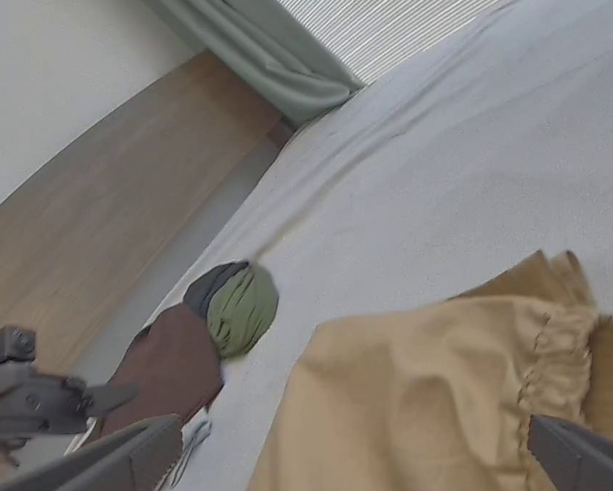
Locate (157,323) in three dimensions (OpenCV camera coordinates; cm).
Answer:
(-24.1, 12.5, 58.7)

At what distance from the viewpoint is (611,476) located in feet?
0.163

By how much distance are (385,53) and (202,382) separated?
1.122m

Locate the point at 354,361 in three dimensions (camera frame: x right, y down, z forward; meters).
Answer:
(0.030, 0.074, 0.232)

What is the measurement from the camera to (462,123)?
0.434 meters

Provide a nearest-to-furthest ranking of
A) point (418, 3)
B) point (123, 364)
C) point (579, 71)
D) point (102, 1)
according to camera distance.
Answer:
point (579, 71) < point (123, 364) < point (418, 3) < point (102, 1)

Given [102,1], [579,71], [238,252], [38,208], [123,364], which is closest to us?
[579,71]

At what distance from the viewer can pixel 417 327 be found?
21.0 centimetres

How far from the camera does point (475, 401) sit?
157mm

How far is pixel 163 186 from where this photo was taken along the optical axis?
3.526ft

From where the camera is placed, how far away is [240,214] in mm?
1003

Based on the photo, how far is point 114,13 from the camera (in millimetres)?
1152

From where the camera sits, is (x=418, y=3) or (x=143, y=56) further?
(x=143, y=56)

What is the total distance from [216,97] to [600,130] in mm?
1240

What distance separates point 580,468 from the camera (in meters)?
0.060

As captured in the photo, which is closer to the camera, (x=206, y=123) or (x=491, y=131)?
(x=491, y=131)

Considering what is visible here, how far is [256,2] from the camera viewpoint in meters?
1.093

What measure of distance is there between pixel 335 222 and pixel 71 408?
0.371m

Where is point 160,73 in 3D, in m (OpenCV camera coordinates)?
(-0.520, -0.590, 1.207)

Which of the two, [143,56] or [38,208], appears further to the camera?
[143,56]

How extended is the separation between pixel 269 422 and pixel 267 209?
56.0 cm

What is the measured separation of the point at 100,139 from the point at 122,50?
1.286 feet

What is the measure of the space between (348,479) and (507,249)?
181mm
